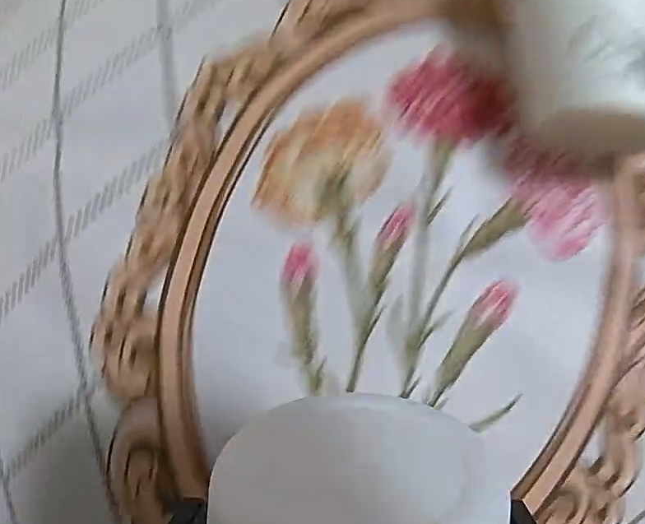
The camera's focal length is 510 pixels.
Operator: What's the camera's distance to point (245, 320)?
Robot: That's 17.8 cm.
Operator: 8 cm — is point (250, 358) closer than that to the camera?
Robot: No.
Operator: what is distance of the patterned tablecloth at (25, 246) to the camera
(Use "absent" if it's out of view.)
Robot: I'd estimate 19.5 cm.
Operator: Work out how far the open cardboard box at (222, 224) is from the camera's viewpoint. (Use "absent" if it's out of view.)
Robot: absent
